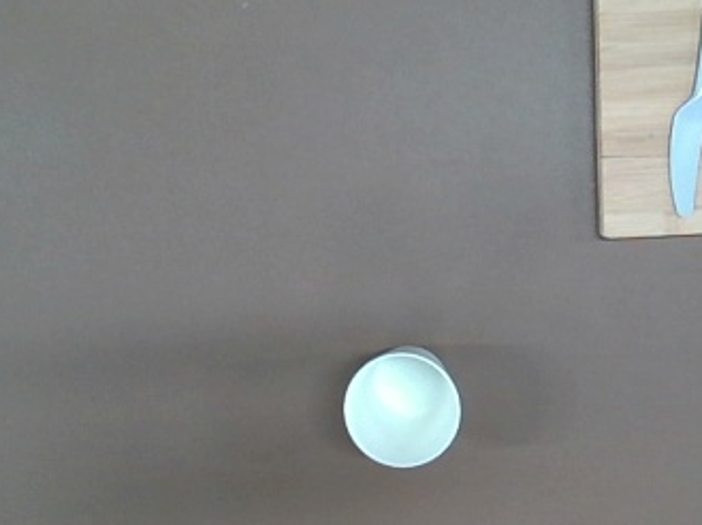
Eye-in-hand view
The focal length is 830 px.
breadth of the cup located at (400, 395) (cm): 7.7
